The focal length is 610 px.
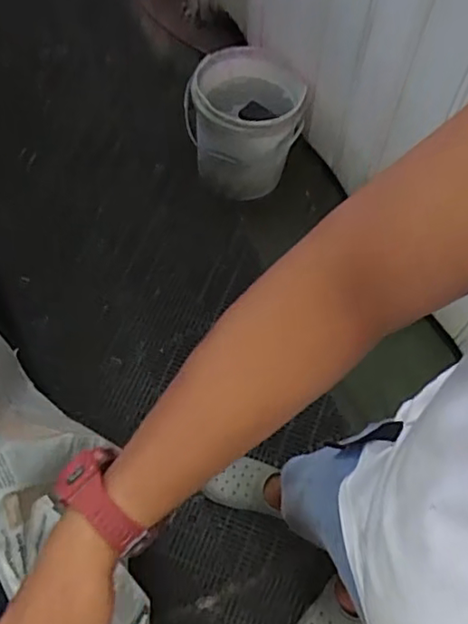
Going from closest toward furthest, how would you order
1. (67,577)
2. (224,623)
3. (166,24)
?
1. (67,577)
2. (224,623)
3. (166,24)

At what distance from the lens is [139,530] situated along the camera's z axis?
0.399 m

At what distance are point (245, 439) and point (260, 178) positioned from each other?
4.543 feet

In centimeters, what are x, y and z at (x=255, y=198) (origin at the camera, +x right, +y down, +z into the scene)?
(6.4, -33.4, 181.5)

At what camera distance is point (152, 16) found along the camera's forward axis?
2.212 metres

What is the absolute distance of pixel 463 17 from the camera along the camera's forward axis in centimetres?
125.5

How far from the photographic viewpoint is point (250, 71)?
66.99 inches

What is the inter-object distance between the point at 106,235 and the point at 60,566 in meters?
1.477

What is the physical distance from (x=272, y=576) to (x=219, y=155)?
1.060 meters

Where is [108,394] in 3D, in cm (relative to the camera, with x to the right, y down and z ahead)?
(-32.2, 21.1, 154.2)

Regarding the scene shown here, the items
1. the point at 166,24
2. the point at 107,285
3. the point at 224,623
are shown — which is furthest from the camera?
the point at 166,24

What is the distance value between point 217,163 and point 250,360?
52.13 inches

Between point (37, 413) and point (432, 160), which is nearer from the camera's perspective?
point (432, 160)

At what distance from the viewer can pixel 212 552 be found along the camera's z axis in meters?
1.377

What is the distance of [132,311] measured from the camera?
70.29 inches

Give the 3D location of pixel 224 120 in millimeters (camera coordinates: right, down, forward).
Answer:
(-23, -490, 1583)

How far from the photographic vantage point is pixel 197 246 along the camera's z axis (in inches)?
75.39

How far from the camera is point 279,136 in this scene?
1576mm

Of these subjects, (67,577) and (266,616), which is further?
(266,616)

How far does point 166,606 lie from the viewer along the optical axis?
4.354 ft

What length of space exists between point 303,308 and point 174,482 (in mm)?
148

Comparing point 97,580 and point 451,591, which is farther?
point 97,580

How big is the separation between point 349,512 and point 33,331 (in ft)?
3.762
